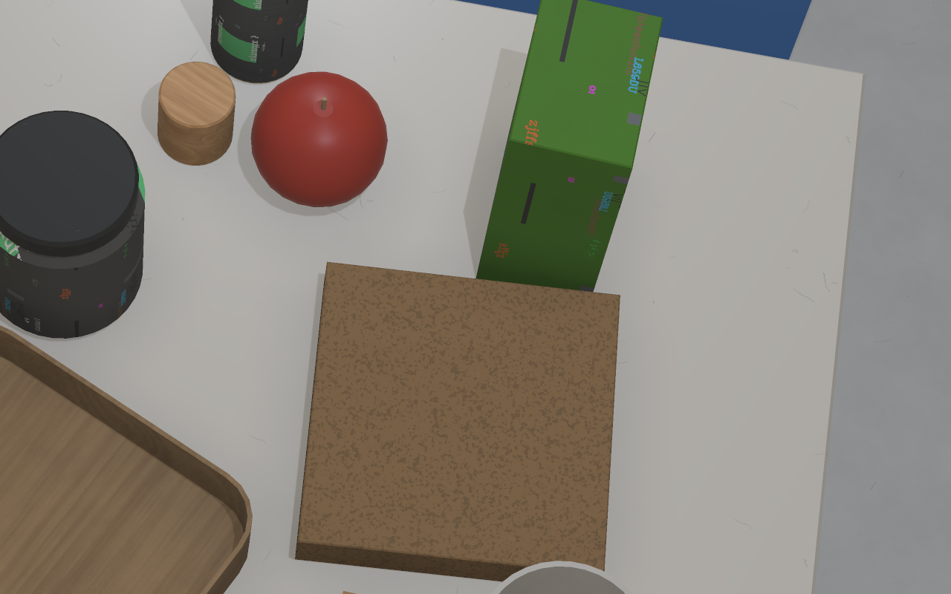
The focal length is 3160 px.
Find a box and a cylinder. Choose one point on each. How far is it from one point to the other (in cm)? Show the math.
Box: at (570, 144), depth ≈ 163.0 cm
Cylinder: at (196, 113), depth ≈ 174.7 cm
Gap across the image ≈ 20.4 cm
Depth gap = 174.7 − 163.0 = 11.7 cm
Total distance = √(gap across the image² + depth gap²) = √(20.4² + 11.7²) = 23.5 cm
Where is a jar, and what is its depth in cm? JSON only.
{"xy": [68, 224], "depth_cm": 163.6}
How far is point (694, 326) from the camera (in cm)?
177.3
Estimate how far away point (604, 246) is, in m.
1.71
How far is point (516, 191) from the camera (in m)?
1.67
